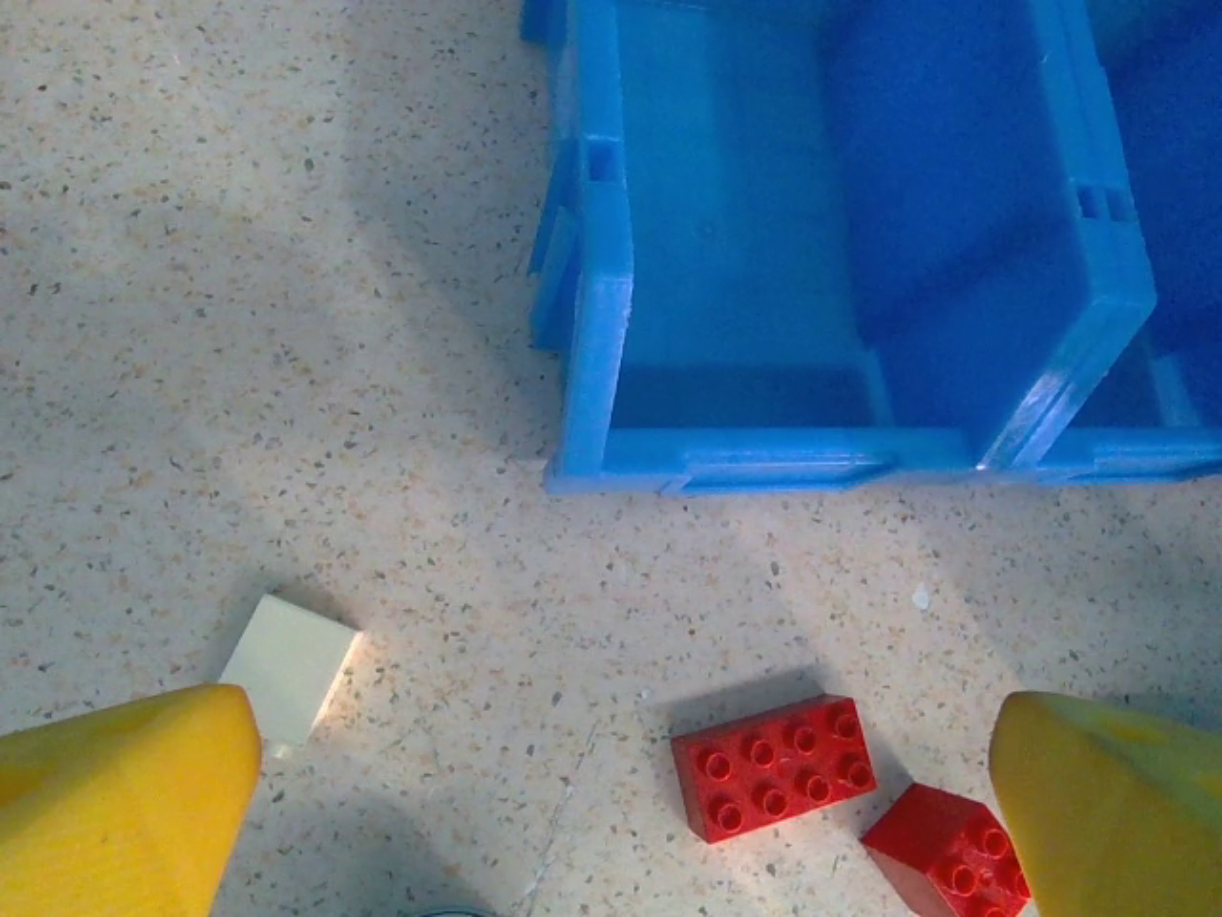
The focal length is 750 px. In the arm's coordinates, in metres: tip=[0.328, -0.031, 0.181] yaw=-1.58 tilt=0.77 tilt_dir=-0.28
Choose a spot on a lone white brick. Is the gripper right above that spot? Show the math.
Lone white brick: pixel (287, 665)
Going straight down, the gripper lands at: (498, 683)
Error right in the image ~ -0.066 m
Error up in the image ~ 0.005 m
Image right, in the arm's axes = (cos(yaw), sin(yaw)) = (cos(-1.58), sin(-1.58)) = (-0.009, -1.000)
Image up, in the arm's axes = (-sin(yaw), cos(yaw)) = (1.000, -0.009)
Move = error right * image right + error up * image up = -0.066 * (-0.009, -1.000) + 0.005 * (1.000, -0.009) = (0.006, 0.066) m
Goal = tip + move = (0.328, -0.031) + (0.006, 0.066) = (0.334, 0.035) m
Distance to move = sqrt(0.006**2 + 0.066**2) = 0.066 m
Lined up (within 0.02 m)? 0.066 >= 0.02, so no
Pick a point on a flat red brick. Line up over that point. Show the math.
Flat red brick: pixel (774, 765)
Going straight down, the gripper lands at: (498, 683)
Error right in the image ~ 0.091 m
Error up in the image ~ -0.026 m
Image right, in the arm's axes = (cos(yaw), sin(yaw)) = (cos(-1.58), sin(-1.58)) = (-0.009, -1.000)
Image up, in the arm's axes = (-sin(yaw), cos(yaw)) = (1.000, -0.009)
Move = error right * image right + error up * image up = 0.091 * (-0.009, -1.000) + (-0.026) * (1.000, -0.009) = (-0.027, -0.091) m
Goal = tip + move = (0.328, -0.031) + (-0.027, -0.091) = (0.301, -0.122) m
Distance to move = sqrt((-0.027)**2 + (-0.091)**2) = 0.095 m
Lined up to begin with (within 0.02 m)? 0.095 >= 0.02, so no
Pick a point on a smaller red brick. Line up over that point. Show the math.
Smaller red brick: pixel (946, 851)
Going straight down, the gripper lands at: (498, 683)
Error right in the image ~ 0.140 m
Error up in the image ~ -0.052 m
Image right, in the arm's axes = (cos(yaw), sin(yaw)) = (cos(-1.58), sin(-1.58)) = (-0.009, -1.000)
Image up, in the arm's axes = (-sin(yaw), cos(yaw)) = (1.000, -0.009)
Move = error right * image right + error up * image up = 0.140 * (-0.009, -1.000) + (-0.052) * (1.000, -0.009) = (-0.053, -0.140) m
Goal = tip + move = (0.328, -0.031) + (-0.053, -0.140) = (0.275, -0.171) m
Distance to move = sqrt((-0.053)**2 + (-0.140)**2) = 0.150 m
Lined up to begin with (within 0.02 m)? 0.150 >= 0.02, so no
